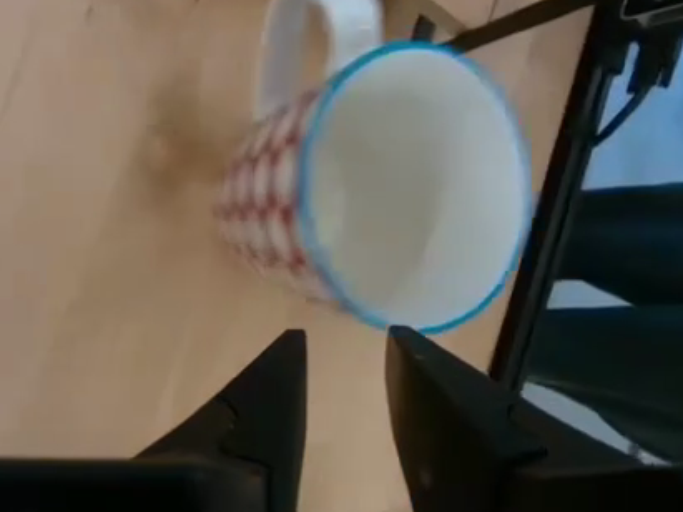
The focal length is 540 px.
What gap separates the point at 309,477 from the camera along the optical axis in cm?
27.5

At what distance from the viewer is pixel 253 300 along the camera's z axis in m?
0.25

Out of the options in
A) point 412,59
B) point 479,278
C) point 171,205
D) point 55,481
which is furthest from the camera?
point 171,205

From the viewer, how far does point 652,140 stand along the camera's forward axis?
176.4 centimetres

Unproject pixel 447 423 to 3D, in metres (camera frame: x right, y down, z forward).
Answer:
(0.014, 0.022, 0.073)

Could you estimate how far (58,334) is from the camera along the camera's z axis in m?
0.20

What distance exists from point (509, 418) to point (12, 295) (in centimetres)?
19.3

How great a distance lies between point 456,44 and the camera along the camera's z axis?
26.1 centimetres

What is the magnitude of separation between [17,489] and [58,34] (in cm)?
21.2

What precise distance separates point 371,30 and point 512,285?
0.22m

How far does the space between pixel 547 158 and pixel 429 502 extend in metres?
0.31

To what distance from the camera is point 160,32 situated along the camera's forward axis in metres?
0.22

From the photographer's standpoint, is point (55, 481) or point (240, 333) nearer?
point (55, 481)

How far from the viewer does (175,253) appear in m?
0.23

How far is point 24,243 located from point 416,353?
0.565ft

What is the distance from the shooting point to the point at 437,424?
0.08 m

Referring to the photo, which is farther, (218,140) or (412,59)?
(218,140)

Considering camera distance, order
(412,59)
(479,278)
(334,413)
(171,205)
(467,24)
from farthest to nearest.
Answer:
(334,413)
(467,24)
(171,205)
(479,278)
(412,59)

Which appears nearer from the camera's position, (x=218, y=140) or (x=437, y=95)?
(x=437, y=95)

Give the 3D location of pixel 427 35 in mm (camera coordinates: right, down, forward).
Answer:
(45, -115, 288)

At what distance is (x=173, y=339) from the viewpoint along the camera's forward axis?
23.0 centimetres

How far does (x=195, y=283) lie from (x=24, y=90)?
10.2cm

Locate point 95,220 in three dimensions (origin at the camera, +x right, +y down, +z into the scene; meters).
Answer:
(-0.100, -0.015, 0.209)
